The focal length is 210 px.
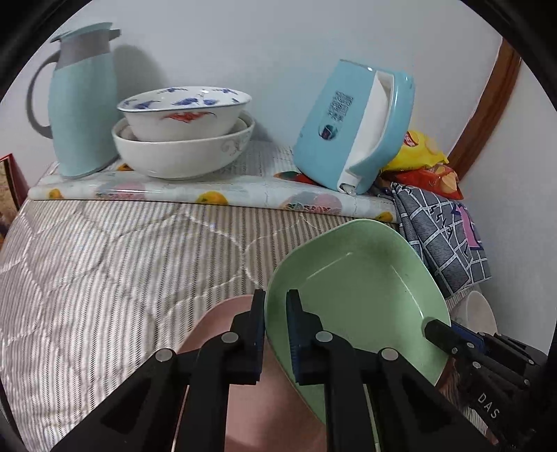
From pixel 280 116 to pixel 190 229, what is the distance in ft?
0.913

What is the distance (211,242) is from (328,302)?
0.132m

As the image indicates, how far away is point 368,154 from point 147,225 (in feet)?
0.884

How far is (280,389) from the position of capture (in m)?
0.130

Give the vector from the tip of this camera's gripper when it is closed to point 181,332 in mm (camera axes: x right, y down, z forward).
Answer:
(-79, 42, 27)

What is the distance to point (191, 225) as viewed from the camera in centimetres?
22.4

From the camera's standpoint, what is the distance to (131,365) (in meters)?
0.125

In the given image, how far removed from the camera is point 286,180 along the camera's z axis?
289mm

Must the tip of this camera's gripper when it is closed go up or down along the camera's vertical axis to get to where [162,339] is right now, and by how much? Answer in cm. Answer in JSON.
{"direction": "down", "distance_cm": 4.8}

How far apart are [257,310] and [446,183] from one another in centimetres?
41.4

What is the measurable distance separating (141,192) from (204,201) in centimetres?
7.9

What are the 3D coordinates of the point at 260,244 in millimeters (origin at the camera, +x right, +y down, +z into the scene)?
(-16, 3, 231)

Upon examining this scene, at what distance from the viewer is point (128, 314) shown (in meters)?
0.150

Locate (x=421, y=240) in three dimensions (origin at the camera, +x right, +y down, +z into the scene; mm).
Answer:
(209, -2, 256)

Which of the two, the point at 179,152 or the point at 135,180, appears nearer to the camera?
the point at 179,152

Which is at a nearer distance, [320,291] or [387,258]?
[320,291]

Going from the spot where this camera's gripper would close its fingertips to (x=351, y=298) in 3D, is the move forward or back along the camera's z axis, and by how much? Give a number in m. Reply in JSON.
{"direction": "forward", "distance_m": 0.027}

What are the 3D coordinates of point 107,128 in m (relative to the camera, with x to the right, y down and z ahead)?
(-0.244, -0.164, 0.206)

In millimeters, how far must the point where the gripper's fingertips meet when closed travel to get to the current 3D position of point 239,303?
39

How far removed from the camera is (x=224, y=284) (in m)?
0.194

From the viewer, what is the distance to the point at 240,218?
0.246 metres

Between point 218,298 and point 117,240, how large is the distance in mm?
131

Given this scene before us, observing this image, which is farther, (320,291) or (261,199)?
(261,199)

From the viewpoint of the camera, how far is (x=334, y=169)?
0.931ft

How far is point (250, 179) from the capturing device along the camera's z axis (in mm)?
268

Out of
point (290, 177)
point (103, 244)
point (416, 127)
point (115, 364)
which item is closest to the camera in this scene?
point (115, 364)

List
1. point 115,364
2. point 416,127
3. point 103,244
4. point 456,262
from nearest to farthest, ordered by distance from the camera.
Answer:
point 115,364, point 103,244, point 456,262, point 416,127
